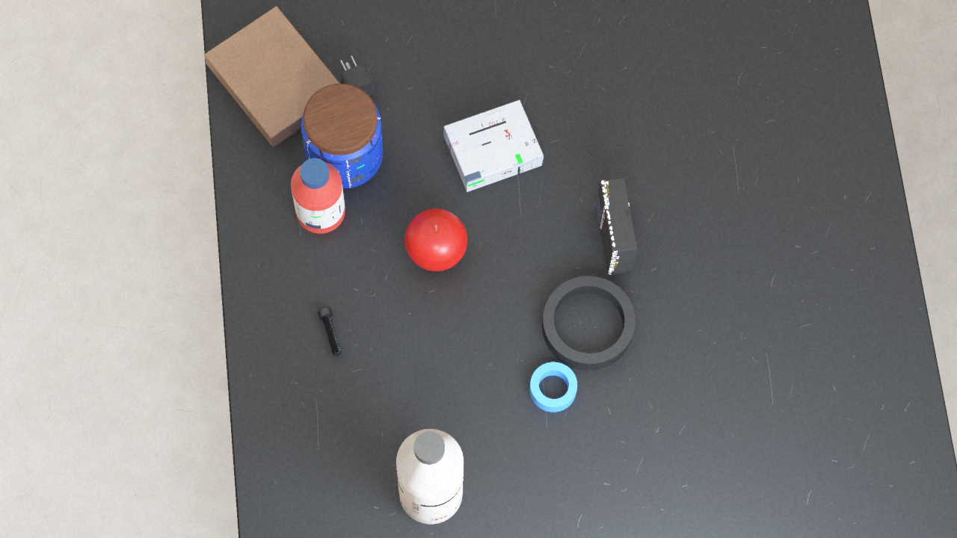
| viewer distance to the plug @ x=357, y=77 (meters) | 2.30 |
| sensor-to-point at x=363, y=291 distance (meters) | 2.25 |
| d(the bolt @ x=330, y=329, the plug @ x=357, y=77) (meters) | 0.29 |
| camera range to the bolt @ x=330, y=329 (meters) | 2.22 |
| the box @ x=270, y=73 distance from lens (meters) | 2.30 |
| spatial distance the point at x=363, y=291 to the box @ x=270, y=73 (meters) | 0.27 |
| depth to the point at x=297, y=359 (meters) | 2.22 |
